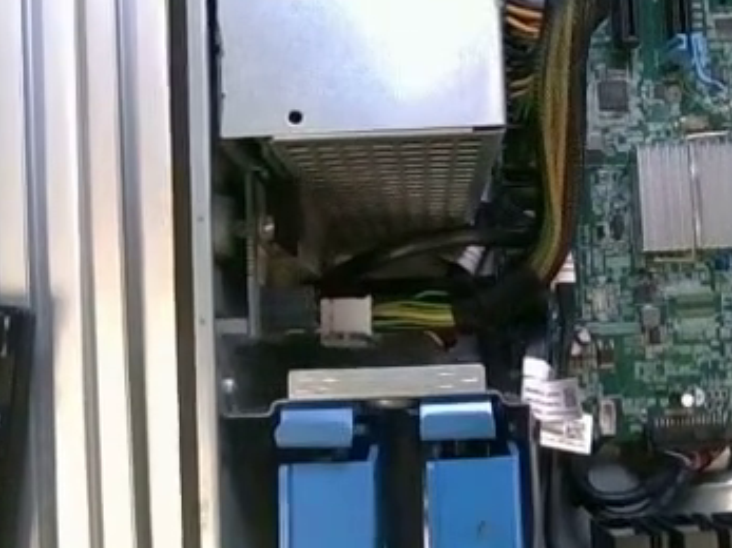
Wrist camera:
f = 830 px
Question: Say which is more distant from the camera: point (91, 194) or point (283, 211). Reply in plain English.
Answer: That would be point (91, 194).

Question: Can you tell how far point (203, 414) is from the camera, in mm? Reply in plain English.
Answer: That's 173mm.

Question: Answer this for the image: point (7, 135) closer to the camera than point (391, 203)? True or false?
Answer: false

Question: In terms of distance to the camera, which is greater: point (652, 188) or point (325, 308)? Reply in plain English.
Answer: Farther: point (652, 188)

